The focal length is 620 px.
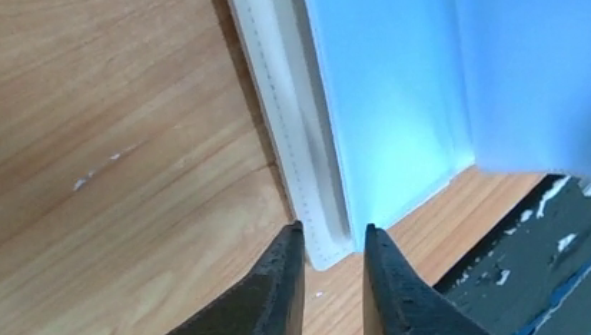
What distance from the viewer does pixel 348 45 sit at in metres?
0.165

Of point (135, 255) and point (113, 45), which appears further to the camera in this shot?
point (135, 255)

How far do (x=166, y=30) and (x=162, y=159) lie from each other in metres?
0.031

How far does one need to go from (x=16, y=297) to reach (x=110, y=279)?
2.1 cm

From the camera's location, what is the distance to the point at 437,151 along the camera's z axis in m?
0.200

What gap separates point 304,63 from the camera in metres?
0.160

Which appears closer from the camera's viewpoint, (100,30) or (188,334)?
(188,334)

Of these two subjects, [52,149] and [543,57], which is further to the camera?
[543,57]

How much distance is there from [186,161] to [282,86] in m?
0.031

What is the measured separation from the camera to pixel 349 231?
19.1 cm

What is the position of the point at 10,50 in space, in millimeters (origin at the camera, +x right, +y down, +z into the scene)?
(-56, -23, 125)

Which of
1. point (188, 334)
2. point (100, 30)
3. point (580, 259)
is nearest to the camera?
point (188, 334)

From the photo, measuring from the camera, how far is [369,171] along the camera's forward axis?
0.187 metres

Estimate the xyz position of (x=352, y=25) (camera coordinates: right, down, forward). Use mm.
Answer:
(15, -38, 164)

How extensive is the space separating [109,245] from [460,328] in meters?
0.094

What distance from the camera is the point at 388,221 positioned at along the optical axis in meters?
0.200

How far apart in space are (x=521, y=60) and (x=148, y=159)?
10.8 cm

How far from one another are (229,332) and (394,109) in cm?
11.3

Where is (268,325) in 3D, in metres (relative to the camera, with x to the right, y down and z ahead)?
(-0.004, 0.022, 0.087)

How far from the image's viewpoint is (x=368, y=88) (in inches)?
6.86

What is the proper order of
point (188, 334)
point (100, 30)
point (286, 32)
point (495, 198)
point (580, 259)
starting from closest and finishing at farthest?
point (188, 334) → point (100, 30) → point (286, 32) → point (495, 198) → point (580, 259)

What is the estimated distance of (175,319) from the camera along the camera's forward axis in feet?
0.556

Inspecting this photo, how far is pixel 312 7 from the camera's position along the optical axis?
15.5 centimetres
